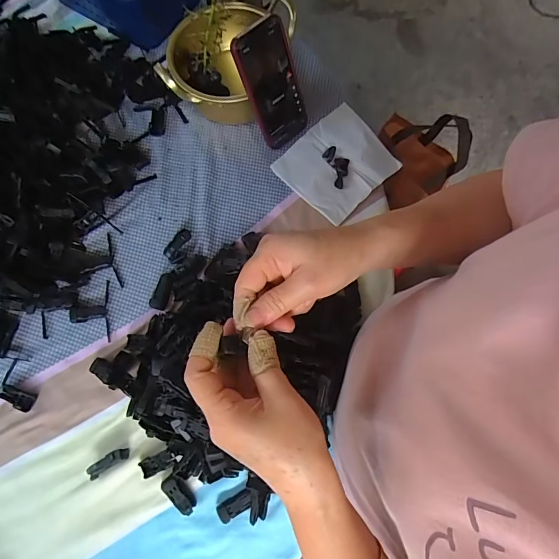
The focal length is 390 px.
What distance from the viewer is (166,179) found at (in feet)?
1.911

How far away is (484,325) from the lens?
20.7cm

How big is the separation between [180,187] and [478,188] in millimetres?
405

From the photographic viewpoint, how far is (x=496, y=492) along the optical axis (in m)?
0.163

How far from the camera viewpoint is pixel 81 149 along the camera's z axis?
58.2cm

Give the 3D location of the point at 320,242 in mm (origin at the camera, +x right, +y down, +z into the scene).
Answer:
(29, -26, 271)

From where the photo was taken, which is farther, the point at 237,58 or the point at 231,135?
the point at 231,135

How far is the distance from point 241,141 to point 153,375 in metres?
0.369

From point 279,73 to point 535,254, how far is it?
0.432 m

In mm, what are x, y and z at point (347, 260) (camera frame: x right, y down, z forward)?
(49, -13, 274)

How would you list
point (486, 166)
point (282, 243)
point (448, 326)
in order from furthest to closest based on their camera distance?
1. point (486, 166)
2. point (282, 243)
3. point (448, 326)

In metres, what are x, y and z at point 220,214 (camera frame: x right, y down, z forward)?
(-0.086, -0.096, 0.567)

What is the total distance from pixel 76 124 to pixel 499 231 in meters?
0.596

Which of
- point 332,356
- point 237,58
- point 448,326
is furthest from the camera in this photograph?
point 237,58

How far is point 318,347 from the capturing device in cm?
43.1

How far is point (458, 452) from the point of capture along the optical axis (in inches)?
7.34

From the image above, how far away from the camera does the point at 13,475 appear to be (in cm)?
47.2

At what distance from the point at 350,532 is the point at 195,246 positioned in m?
0.402

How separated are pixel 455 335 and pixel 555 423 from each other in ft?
0.205

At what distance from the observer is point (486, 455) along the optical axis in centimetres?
17.7

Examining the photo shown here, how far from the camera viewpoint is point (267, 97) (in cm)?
53.8

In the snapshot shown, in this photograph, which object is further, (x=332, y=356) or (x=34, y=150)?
(x=34, y=150)

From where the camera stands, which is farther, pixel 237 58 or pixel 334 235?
pixel 237 58
